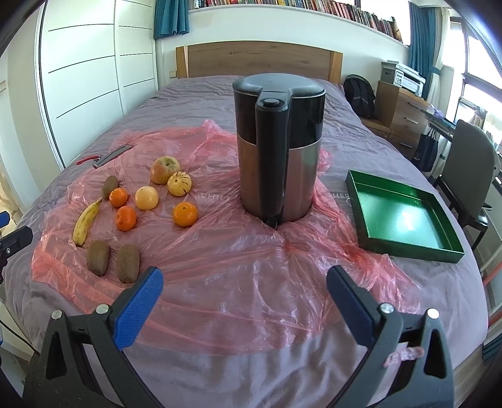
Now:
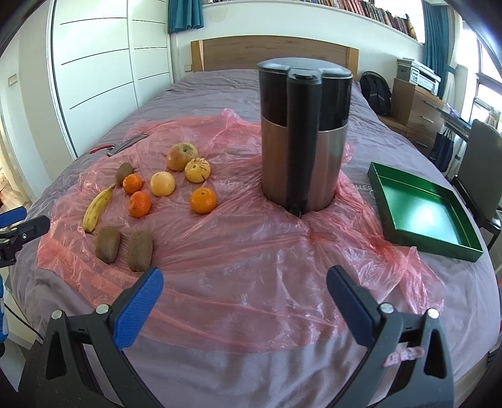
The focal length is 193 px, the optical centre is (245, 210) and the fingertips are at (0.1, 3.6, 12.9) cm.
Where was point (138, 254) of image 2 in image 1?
[126, 266]
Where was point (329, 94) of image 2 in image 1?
[301, 113]
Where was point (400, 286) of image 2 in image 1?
[373, 291]
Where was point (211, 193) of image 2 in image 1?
[192, 207]
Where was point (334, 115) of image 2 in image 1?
[307, 132]
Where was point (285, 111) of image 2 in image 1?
[255, 134]
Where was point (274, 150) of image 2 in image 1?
[249, 166]
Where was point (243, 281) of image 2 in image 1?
[223, 290]
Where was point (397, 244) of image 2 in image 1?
[371, 251]
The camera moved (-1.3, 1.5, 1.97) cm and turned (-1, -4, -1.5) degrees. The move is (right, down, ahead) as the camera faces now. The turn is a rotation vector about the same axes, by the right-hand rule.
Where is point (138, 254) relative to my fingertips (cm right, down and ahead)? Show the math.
In image 1: (126, 266)
Lens distortion: too large to triangulate
Depth: about 24.1 cm
Right of the camera: about -15.3 cm
Down from the camera: about 6.2 cm
Offset = (right, down, depth) - fingertips = (-15.3, 6.2, 24.1) - (0.1, 3.6, 12.9) = (-15.4, 2.6, 11.2) cm
Between the fingers? no
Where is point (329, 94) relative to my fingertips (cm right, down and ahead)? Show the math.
In image 1: (301, 113)
Lens distortion: too large to triangulate
Depth: about 17.3 cm
Right of the camera: about 9.5 cm
Down from the camera: about -13.0 cm
Offset = (right, down, depth) - fingertips = (9.5, -13.0, 17.3) - (0.1, 3.6, 12.9) = (9.4, -16.6, 4.4) cm
Between the fingers? no
